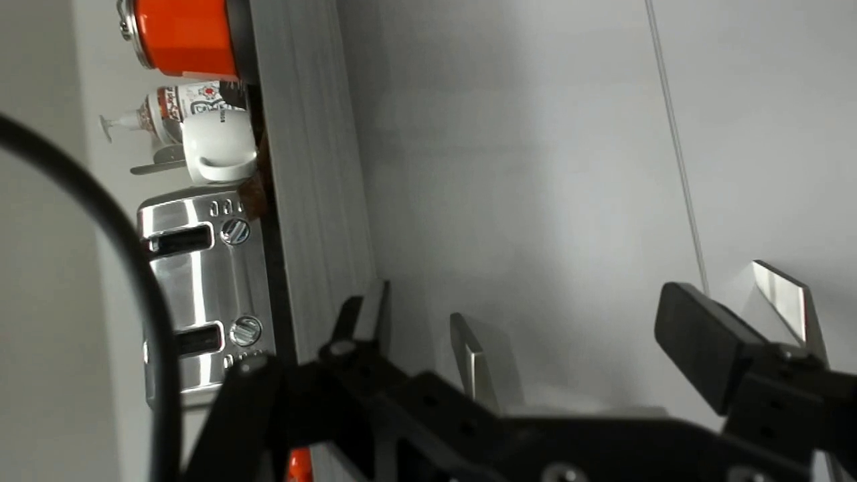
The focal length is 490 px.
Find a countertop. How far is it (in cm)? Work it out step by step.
Pixel: (318, 167)
Edges: (273, 181), (360, 169)
Size in the image = sqrt((360 - 273)^2 + (181 - 169)^2) = 88 px
Physical size ≈ 3.8 cm
Distance from the camera = focal length * physical size / size in the image = 490 * 3.8 / 88 = 21.2 cm
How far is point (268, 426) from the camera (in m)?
0.090
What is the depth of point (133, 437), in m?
0.712
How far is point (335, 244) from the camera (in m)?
0.214
